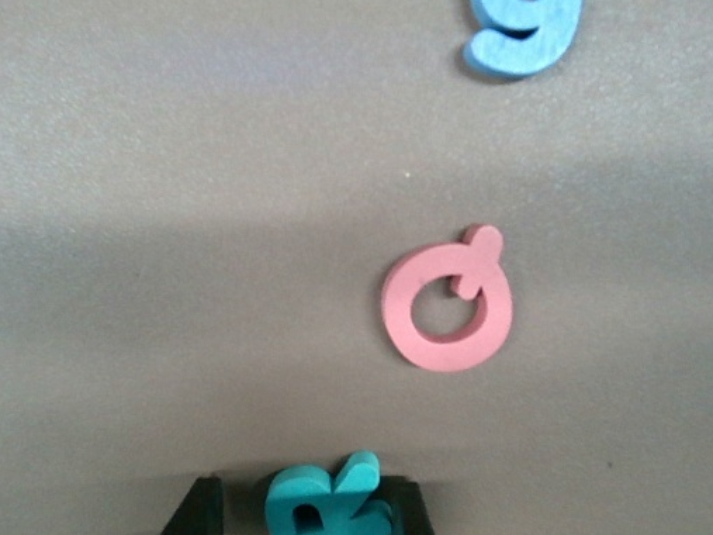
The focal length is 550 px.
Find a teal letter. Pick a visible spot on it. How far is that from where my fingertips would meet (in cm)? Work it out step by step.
Where the fingertips would meet: pixel (306, 524), depth ≈ 16.4 cm
Teal letter: pixel (325, 508), depth ≈ 14.6 cm
Forward = object depth - fingertip depth = 14.6 - 16.4 = -1.8 cm
Right of the fingertips ≈ 0.6 cm
Down from the fingertips ≈ -1.1 cm
Total distance = sqrt(forward^2 + right^2 + down^2) = sqrt((-1.8)^2 + 0.6^2 + (-1.1)^2) = 2.2 cm
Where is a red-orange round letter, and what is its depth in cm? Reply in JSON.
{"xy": [449, 309], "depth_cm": 14.3}
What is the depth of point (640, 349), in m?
0.146
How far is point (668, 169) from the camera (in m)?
0.135
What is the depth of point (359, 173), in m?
0.135
